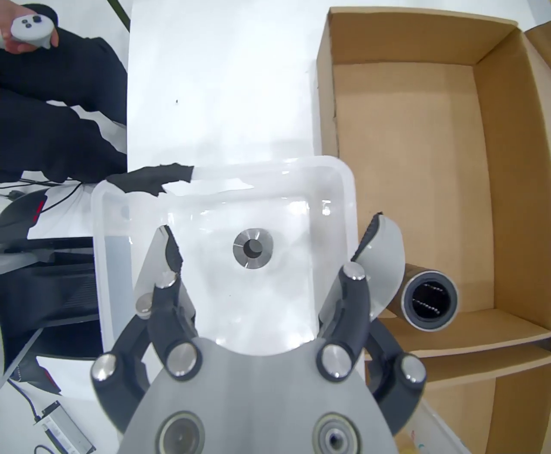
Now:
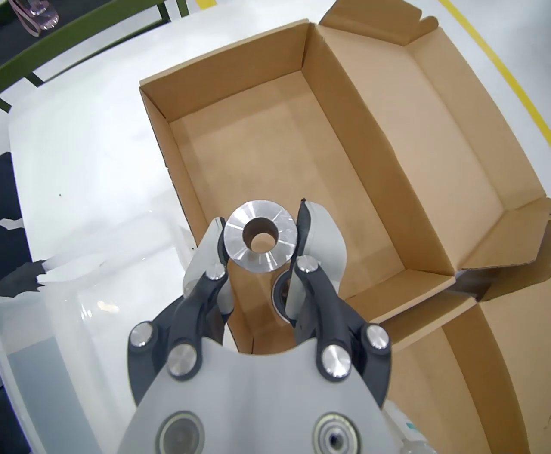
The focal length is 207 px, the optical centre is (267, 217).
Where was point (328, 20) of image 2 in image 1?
[535, 35]
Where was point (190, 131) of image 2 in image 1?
[340, 84]
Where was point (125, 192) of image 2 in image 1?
[249, 123]
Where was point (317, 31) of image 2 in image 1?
[521, 39]
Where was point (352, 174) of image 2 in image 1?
[486, 197]
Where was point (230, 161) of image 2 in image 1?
[371, 133]
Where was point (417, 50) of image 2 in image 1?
out of view
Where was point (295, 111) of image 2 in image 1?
[454, 107]
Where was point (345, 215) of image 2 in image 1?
[464, 235]
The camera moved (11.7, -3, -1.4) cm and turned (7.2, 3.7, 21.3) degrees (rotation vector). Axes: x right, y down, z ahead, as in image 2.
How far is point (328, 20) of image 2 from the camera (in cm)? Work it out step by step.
Match in image 1: (535, 35)
Lens distortion: too large to triangulate
Depth ≈ 22.3 cm
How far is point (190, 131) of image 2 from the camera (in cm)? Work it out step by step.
Match in image 1: (340, 84)
Lens distortion: small
Without the rotation = (340, 84) rotated by (-7.2, -3.7, -21.3) degrees = (277, 106)
Disparity in x = 277 − 190 = 87 px
Pixels from centre = 277 − 267 = 10 px
Depth = (focal length × move right − pixels from centre × move ahead) / disparity = (207 × 11.7 − 10 × (-1.4)) / 87 = (2421.9 − (-14)) / 87 = 2435.9 / 87 = 28.0 cm
